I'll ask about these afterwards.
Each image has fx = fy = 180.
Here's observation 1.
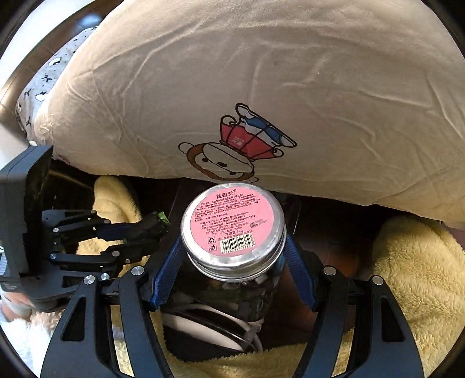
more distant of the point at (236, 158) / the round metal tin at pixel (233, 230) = The point at (236, 158)
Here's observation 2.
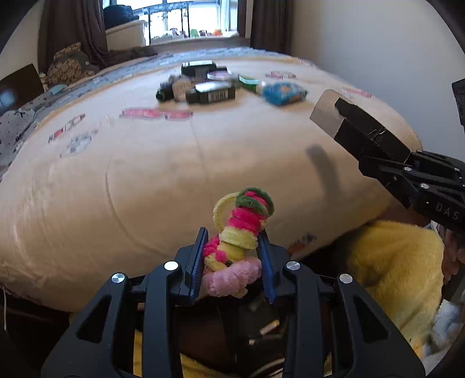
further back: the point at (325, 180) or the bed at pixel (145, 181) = The point at (325, 180)
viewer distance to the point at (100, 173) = 6.0 in
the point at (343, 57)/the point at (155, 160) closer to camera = The point at (155, 160)
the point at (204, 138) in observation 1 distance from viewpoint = 5.6 in
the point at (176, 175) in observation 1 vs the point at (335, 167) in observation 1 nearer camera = The point at (335, 167) in observation 1
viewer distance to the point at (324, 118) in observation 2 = 5.7 in
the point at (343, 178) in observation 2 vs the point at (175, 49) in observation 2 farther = The point at (175, 49) in observation 2
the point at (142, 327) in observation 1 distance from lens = 1.7 in
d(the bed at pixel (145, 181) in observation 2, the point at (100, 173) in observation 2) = 2.5 in
